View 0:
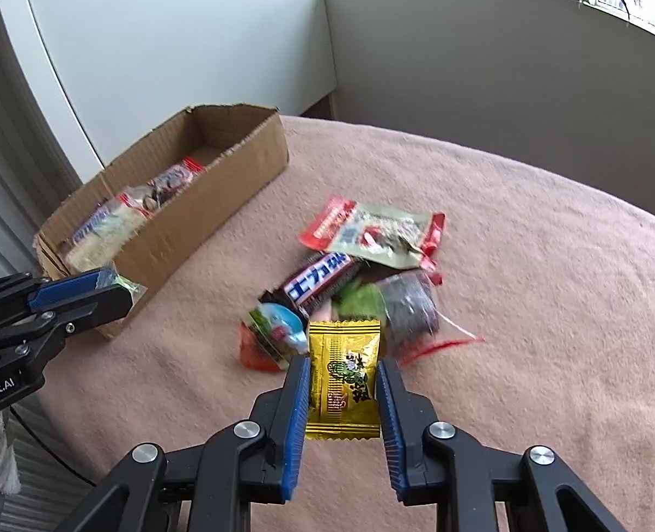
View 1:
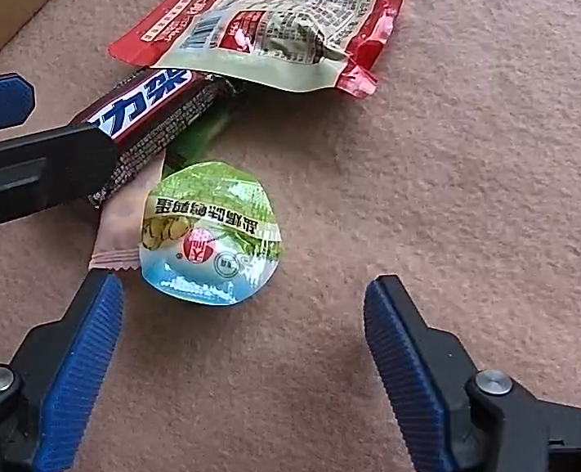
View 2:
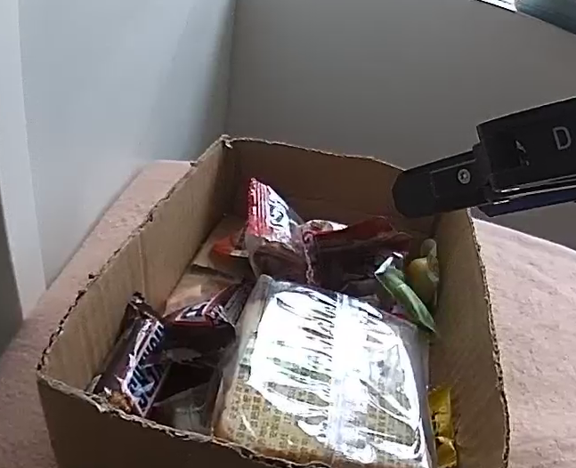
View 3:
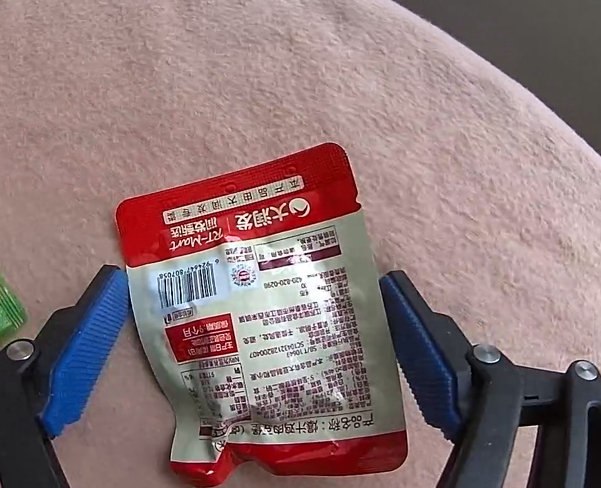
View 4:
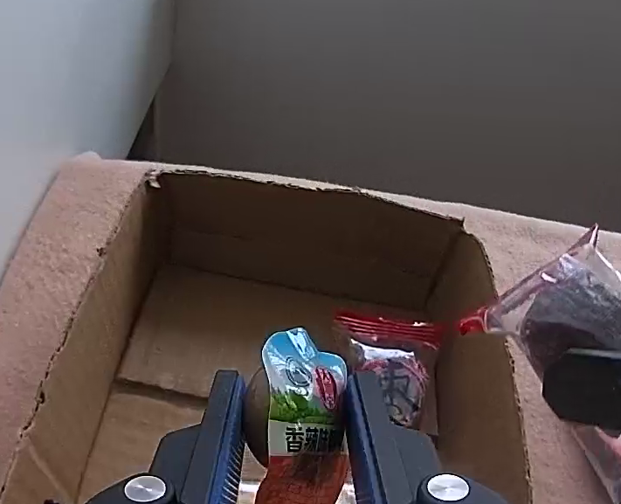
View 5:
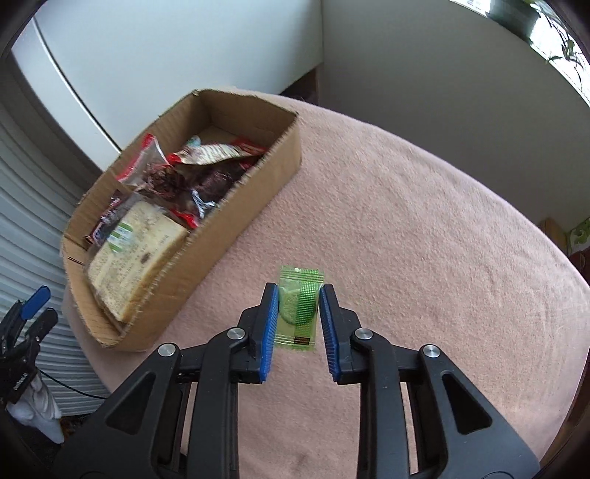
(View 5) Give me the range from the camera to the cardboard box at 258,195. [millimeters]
173

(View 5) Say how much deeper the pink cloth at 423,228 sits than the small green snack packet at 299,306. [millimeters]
76

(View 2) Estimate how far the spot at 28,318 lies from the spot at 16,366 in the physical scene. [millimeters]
37

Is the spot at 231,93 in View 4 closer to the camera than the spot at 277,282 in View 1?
nope

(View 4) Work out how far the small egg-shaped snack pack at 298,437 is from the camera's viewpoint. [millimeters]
102

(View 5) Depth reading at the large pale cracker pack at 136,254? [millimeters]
159

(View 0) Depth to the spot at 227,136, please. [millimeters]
370

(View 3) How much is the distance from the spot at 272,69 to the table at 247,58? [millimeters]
10

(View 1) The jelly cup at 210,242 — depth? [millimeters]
131

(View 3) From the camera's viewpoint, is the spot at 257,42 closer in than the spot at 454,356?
nope

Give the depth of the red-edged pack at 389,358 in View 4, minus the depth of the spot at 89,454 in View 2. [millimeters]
52

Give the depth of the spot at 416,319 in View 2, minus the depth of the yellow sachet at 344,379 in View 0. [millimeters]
180

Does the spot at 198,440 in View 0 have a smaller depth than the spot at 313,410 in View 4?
nope

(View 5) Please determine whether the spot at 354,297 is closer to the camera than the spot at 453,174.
yep

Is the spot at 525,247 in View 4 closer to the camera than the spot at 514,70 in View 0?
yep

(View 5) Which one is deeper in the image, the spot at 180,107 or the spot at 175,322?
spot at 180,107

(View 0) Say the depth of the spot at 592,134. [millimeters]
509

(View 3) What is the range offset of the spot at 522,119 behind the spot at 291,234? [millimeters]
23

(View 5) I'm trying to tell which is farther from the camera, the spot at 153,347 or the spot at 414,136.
spot at 414,136

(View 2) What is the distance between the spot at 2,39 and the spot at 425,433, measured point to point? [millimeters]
245

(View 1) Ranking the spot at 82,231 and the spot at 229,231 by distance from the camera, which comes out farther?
spot at 82,231

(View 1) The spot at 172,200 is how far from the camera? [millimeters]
137

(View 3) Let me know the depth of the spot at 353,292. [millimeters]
115

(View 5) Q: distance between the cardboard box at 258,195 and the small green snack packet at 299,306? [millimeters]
93

